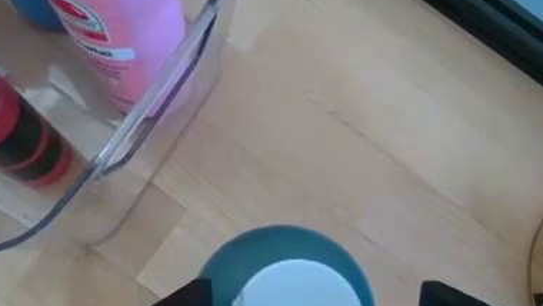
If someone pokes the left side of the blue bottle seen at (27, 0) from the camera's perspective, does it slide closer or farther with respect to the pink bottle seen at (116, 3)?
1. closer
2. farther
1
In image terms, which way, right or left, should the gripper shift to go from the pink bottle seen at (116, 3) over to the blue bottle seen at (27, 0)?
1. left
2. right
1
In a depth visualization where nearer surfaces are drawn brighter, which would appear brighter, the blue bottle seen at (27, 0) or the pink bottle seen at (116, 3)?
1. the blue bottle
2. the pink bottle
2
